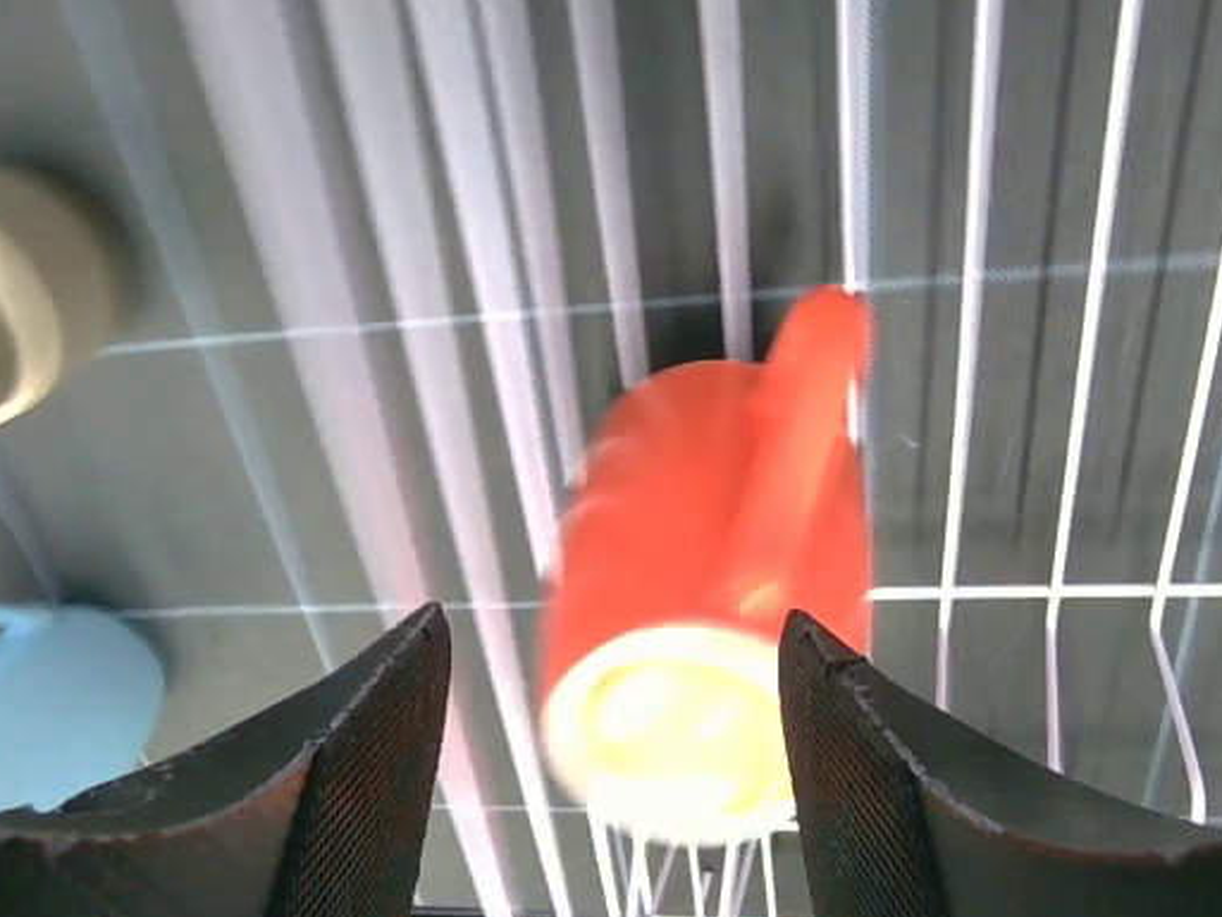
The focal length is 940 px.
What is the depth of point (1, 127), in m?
0.277
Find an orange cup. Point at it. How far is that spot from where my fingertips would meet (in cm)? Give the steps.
Where the fingertips would meet: pixel (611, 625), depth ≈ 14.9 cm
Orange cup: pixel (710, 634), depth ≈ 17.8 cm
Forward = object depth - fingertip depth = 17.8 - 14.9 = 2.9 cm
Right of the fingertips ≈ 1.8 cm
Down from the fingertips ≈ 0.5 cm
Straight-line distance = √(forward² + right² + down²) = √(2.9² + 1.8² + 0.5²) = 3.4 cm
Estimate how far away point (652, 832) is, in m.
0.206
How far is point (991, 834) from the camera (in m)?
0.063
